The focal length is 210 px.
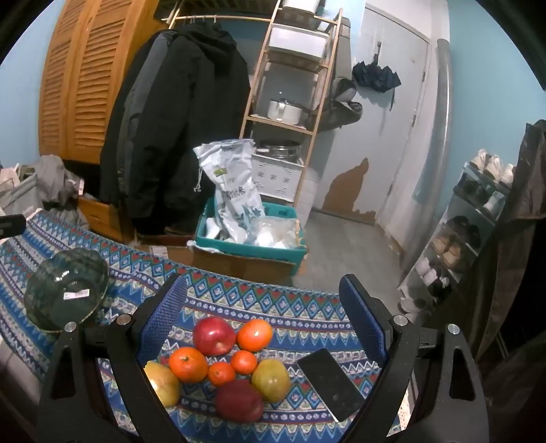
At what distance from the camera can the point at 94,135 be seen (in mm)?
643

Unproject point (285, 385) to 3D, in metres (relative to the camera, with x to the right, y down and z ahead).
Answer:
(0.033, 0.254, 0.249)

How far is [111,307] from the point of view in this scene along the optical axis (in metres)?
0.29

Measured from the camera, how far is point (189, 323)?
0.35m

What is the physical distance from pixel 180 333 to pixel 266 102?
1.05 meters

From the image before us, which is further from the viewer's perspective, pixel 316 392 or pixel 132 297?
pixel 132 297

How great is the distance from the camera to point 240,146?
690 mm

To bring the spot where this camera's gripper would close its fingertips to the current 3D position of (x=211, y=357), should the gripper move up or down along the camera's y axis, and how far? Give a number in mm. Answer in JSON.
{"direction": "down", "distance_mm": 205}

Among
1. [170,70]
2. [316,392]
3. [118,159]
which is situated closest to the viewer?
[316,392]

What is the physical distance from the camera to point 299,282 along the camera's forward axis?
1051 millimetres

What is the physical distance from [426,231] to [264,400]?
145.8 cm

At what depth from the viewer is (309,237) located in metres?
1.45

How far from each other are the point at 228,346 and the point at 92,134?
3.192ft

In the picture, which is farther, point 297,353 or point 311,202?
point 311,202

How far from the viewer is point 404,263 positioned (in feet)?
4.23

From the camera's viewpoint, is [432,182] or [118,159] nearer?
[118,159]

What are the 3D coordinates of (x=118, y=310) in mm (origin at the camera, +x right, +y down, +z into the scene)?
(-270, 168, 296)

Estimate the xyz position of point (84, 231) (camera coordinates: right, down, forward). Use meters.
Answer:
(-0.511, 0.032, 0.437)

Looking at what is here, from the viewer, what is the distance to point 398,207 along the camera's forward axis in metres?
1.57

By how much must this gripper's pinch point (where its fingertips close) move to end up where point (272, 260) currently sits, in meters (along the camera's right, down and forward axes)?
(0.026, 0.089, 0.526)

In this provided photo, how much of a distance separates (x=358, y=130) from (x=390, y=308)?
1315 millimetres

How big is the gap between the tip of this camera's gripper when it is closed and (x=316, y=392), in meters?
0.31

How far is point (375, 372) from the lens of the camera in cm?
29.6

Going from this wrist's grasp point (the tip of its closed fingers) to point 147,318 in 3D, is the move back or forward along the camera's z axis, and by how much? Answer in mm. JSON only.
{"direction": "back", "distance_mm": 59}

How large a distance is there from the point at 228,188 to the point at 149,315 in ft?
1.98

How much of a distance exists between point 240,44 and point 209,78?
0.50 m

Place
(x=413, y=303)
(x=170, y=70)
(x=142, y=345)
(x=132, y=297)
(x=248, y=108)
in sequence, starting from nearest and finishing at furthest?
(x=142, y=345), (x=132, y=297), (x=170, y=70), (x=248, y=108), (x=413, y=303)
